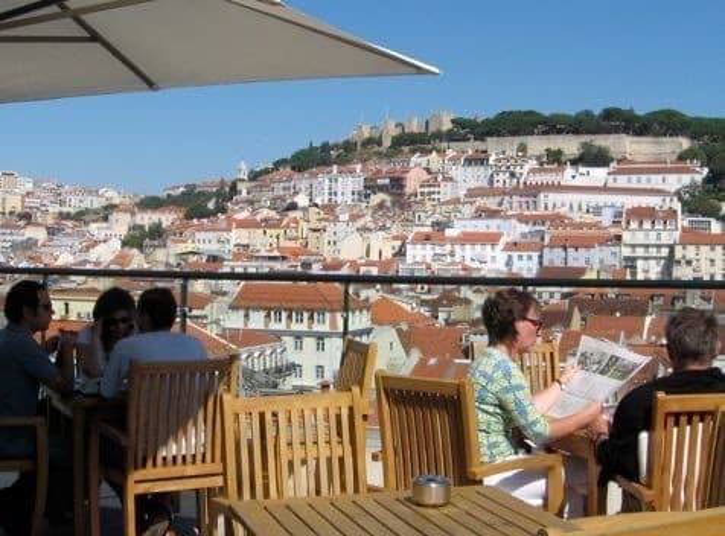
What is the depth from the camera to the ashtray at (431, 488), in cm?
216.2
